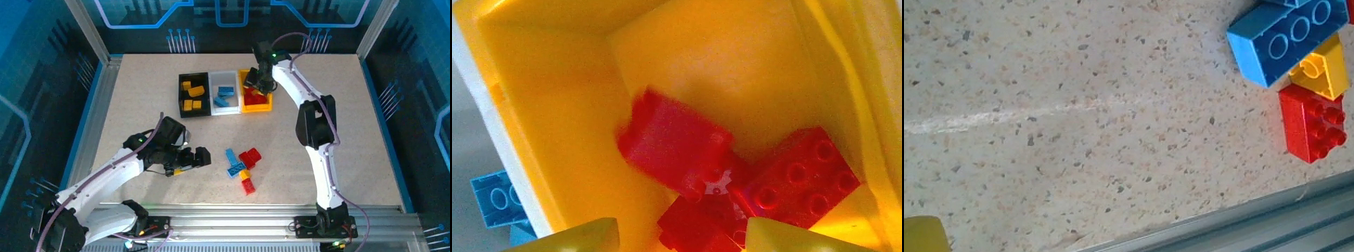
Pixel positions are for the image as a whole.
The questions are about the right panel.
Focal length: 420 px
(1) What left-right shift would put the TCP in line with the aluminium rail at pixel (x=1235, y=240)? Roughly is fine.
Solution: 6 cm to the right
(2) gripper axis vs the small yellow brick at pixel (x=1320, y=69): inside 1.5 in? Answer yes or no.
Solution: no
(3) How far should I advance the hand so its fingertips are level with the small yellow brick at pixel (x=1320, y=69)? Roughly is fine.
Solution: around 14 cm
